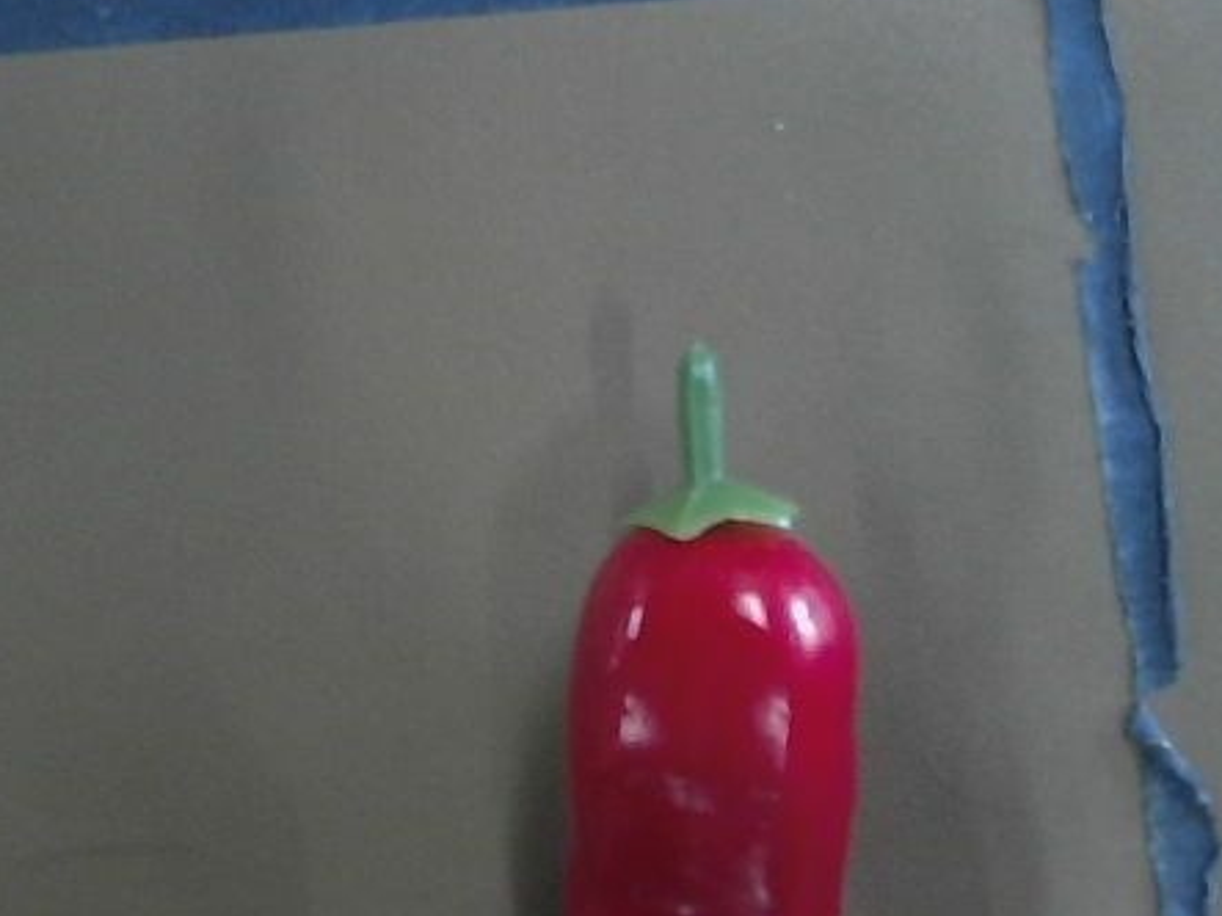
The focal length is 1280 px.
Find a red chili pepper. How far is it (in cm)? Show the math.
Pixel: (713, 707)
Edge pixels: (572, 701), (853, 705)
Size in pixels = √((853 − 572)² + (705 − 701)²) = 281 px
Physical size ≈ 3.1 cm
Distance = focal length × physical size / size in pixels = 1280 × 3.1 / 281 = 14.1 cm
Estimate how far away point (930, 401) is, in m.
0.172
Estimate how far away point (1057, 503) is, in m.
0.170
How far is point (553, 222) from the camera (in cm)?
17.6
